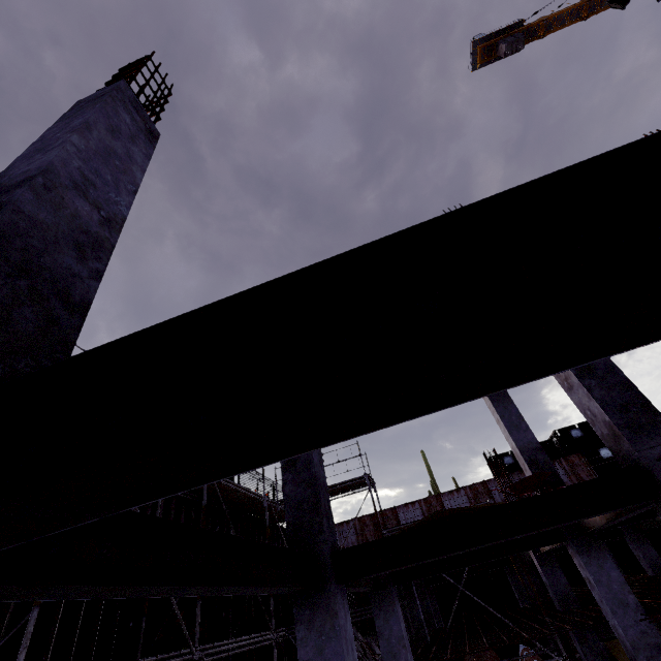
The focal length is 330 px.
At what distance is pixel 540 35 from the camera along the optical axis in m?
43.0

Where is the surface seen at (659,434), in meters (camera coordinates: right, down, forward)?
(4.40, 1.39, 4.42)

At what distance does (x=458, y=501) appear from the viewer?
27812mm

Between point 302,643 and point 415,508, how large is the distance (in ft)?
91.2

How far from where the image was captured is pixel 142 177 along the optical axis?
3.32 meters

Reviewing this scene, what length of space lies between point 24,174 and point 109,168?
722 mm

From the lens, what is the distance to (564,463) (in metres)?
27.2

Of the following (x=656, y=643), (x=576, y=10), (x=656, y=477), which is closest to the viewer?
(x=656, y=477)

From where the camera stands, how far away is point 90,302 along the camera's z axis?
6.97 ft

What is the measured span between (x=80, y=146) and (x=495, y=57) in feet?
193

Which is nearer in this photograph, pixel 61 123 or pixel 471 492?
pixel 61 123

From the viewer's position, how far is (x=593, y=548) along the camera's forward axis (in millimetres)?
7590

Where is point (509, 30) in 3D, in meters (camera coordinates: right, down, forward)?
(22.84, -38.24, 42.12)

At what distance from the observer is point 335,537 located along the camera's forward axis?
17.4 ft

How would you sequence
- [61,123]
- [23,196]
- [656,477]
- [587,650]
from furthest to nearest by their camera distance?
[587,650], [656,477], [61,123], [23,196]

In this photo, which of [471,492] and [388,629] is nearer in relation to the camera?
[388,629]

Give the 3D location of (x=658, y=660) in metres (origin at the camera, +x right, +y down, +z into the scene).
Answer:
(6.35, 6.39, 6.40)

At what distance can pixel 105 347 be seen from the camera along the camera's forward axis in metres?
0.99

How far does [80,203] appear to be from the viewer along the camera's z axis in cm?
234

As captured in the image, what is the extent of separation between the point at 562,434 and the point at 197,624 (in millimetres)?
33835

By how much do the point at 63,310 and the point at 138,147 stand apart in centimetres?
243

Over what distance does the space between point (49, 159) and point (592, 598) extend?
17847mm

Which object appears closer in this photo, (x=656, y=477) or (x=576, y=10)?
(x=656, y=477)
